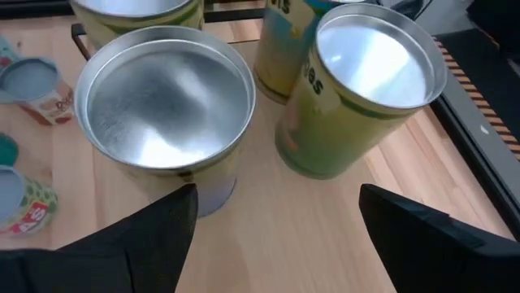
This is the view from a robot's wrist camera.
<question>Relative to the gripper's current aim, how far over and up or down is the small can at (x=35, y=89)?</question>
<answer>Before approaching the small can at (x=35, y=89), the arm must first move 27.0cm to the left and 1.4cm up.</answer>
